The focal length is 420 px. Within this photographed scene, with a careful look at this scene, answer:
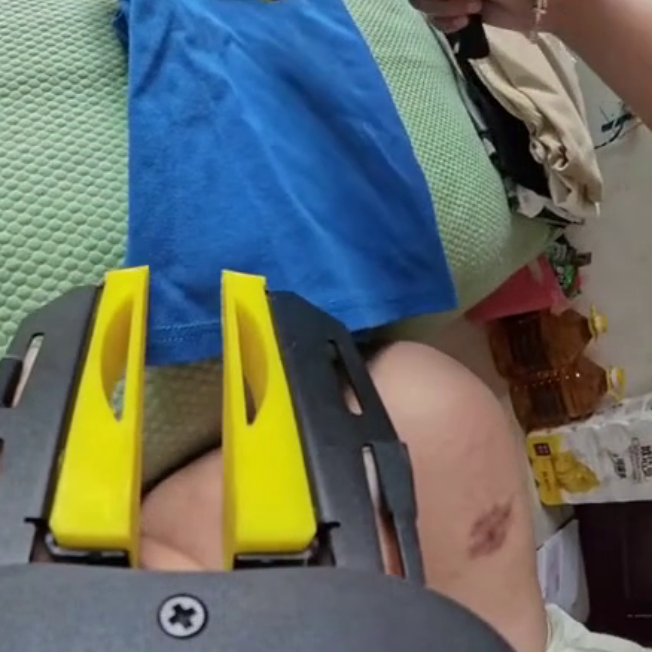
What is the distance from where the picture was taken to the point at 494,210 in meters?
0.526

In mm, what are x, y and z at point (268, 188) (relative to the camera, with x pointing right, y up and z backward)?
(-36, 93, -273)

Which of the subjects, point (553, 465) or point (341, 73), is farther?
point (553, 465)

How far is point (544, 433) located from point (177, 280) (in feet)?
5.419

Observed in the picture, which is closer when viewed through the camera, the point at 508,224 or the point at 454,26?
the point at 454,26

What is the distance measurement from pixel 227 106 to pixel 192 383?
0.644ft

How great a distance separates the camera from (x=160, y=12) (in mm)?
241

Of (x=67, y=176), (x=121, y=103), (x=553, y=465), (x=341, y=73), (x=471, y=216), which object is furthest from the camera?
(x=553, y=465)

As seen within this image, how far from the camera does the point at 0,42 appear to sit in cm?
18.6

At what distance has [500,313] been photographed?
1.385 metres

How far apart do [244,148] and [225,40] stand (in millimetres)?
119

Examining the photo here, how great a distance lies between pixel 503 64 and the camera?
49.4 cm

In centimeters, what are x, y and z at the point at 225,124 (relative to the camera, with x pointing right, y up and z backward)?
(-6.4, 14.2, -26.6)

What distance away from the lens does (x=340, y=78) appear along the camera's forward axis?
357mm

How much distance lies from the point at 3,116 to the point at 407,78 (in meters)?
0.455

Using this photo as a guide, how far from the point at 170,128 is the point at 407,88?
0.341 m

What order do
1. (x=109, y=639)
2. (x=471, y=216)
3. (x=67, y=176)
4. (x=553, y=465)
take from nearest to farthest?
(x=109, y=639)
(x=67, y=176)
(x=471, y=216)
(x=553, y=465)

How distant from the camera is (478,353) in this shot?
1.483 m

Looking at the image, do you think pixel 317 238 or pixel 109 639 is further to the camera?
pixel 317 238

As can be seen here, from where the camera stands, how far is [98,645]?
40mm

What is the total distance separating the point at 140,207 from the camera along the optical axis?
8.53 inches

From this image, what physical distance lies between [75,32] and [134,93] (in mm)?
98

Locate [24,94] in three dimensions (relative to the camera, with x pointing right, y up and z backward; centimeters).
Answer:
(-18.8, 15.5, -19.6)
